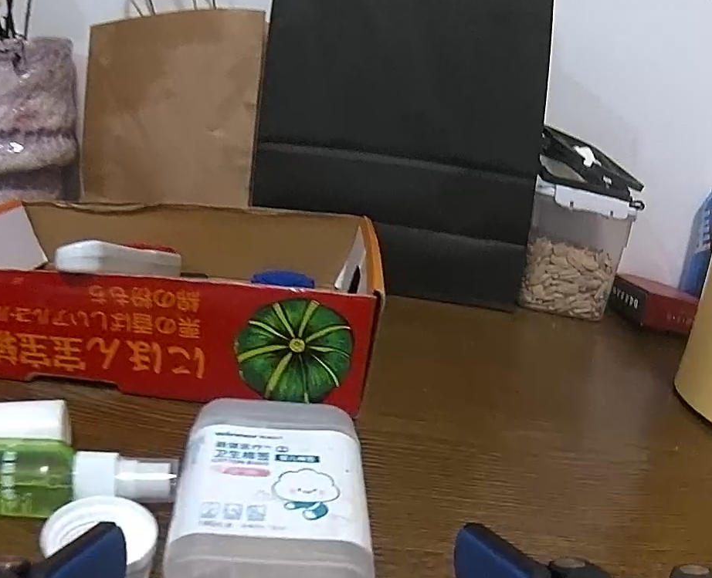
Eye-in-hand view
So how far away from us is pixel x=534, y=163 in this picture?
around 50.2 cm
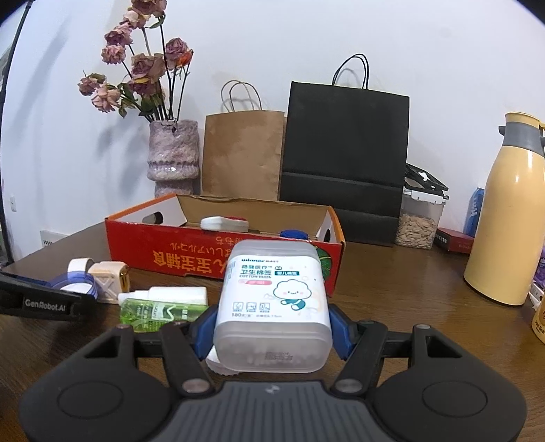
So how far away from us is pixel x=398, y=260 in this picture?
around 44.1 cm
